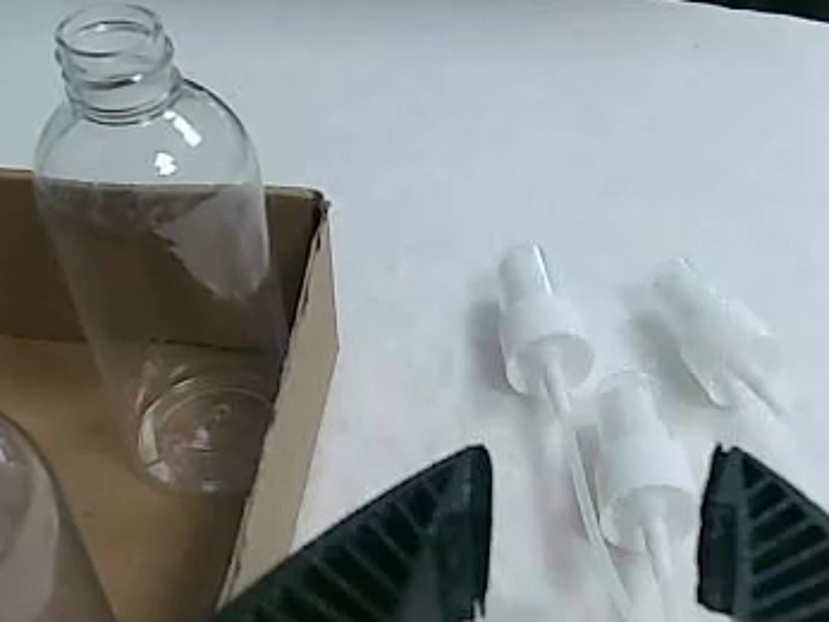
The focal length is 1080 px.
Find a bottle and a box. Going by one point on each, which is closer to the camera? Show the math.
Bottle: pixel (149, 180), depth ≈ 19.9 cm
Box: pixel (175, 556), depth ≈ 24.8 cm
Compare the depths: 19.9 < 24.8
Answer: bottle
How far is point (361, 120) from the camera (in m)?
0.39
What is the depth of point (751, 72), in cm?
42.1
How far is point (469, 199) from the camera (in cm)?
35.6
